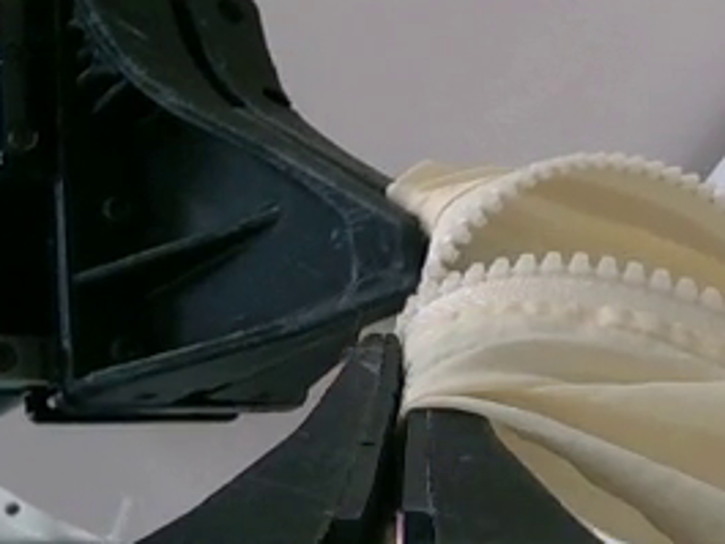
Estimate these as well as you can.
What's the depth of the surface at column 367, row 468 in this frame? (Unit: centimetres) About 9.8 centimetres
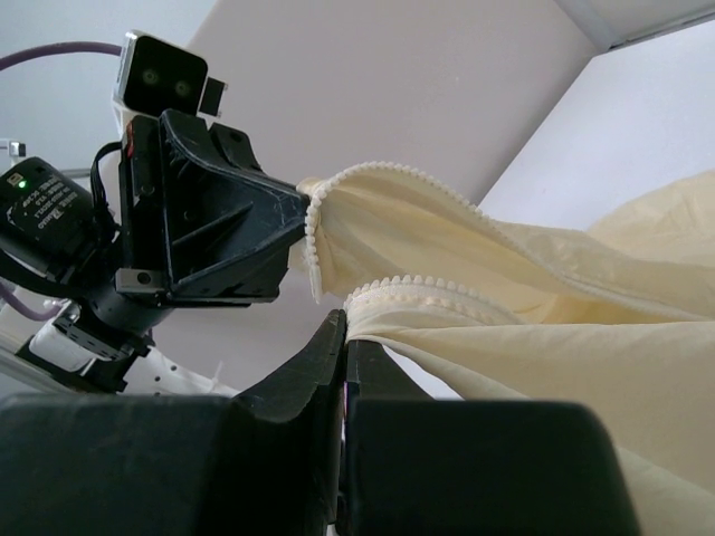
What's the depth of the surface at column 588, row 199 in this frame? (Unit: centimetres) About 55.1 centimetres
